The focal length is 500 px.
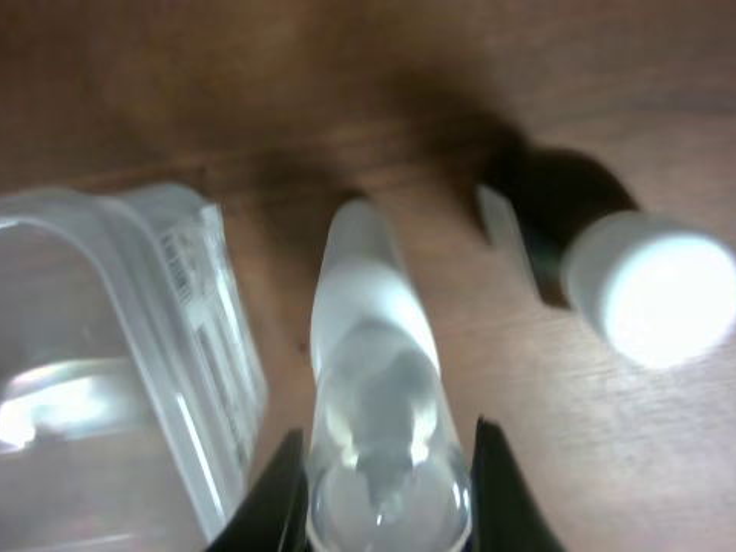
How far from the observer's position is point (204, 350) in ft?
0.543

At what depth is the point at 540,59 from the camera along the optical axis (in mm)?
191

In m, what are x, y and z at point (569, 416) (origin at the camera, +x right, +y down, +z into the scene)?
(0.098, 0.068, 0.242)

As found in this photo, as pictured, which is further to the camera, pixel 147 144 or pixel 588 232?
pixel 147 144

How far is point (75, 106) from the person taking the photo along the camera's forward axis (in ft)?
0.652

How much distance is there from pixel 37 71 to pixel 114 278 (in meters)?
0.130

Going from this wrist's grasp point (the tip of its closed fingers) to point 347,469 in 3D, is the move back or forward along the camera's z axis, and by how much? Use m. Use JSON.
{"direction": "back", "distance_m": 0.021}

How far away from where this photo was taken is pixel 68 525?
269 mm

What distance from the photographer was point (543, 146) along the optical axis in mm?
202

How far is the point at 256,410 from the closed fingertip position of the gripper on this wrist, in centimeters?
12.3

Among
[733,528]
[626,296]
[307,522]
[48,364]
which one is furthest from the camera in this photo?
[733,528]

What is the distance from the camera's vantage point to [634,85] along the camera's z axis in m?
0.194

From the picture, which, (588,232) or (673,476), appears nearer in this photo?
(588,232)

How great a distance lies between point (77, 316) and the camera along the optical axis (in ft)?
0.749

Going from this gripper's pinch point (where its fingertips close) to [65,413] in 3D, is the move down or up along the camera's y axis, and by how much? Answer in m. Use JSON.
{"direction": "down", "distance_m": 0.035}

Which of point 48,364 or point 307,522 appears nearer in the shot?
point 307,522

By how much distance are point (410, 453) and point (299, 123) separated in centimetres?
15.6

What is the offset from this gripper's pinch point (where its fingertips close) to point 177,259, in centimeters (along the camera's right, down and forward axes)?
(-5.9, -4.0, 6.3)

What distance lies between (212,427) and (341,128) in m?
0.123

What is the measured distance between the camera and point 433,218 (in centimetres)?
21.2

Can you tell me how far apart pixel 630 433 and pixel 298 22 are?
240mm

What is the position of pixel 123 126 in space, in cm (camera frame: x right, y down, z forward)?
(-10.0, -6.1, 20.1)

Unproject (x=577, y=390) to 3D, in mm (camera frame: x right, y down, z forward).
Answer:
(99, 54, 237)

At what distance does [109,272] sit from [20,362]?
0.162 metres

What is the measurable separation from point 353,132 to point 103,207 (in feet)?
0.350

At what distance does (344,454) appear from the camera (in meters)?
0.076

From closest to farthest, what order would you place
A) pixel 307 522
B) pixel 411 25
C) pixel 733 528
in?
pixel 307 522 < pixel 411 25 < pixel 733 528
